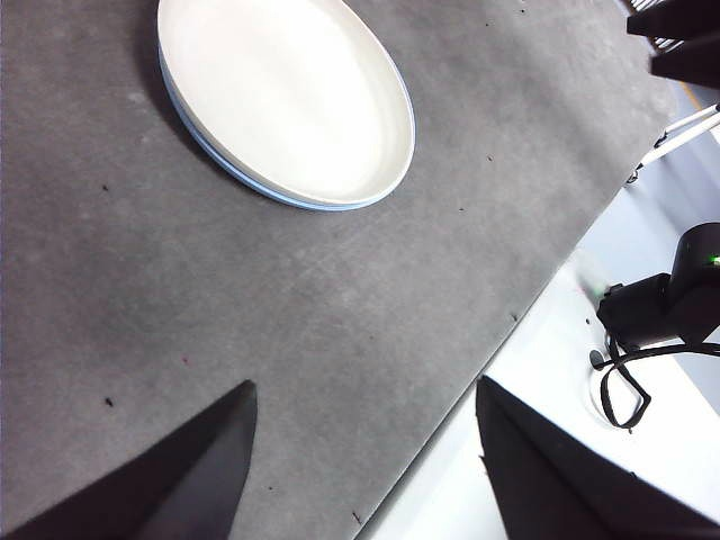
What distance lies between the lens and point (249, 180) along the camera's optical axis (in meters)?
0.34

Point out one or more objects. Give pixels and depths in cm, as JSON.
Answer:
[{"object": "blue plate", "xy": [214, 154], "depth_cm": 32.6}, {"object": "white plate", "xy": [287, 96], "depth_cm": 39.0}]

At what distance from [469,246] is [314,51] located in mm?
210

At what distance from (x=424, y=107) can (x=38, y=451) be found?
39.7 cm

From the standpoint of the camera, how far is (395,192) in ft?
1.39

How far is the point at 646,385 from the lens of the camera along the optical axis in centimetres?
51.7

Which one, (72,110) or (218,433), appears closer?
(218,433)

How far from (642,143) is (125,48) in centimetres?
64.7

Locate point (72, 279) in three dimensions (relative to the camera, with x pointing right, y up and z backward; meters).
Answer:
(-0.157, -0.005, -0.273)

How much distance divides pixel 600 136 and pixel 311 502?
558 millimetres

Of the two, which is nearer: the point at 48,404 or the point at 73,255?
the point at 48,404

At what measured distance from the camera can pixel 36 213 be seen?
0.27m

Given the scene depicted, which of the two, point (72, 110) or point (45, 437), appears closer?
point (45, 437)

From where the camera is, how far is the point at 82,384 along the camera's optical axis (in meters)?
0.26

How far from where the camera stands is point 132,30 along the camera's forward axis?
1.117ft

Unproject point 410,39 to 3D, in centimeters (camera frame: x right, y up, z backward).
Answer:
(4.1, 22.6, -50.2)

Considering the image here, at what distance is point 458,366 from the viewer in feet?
1.30

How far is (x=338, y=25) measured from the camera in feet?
1.41
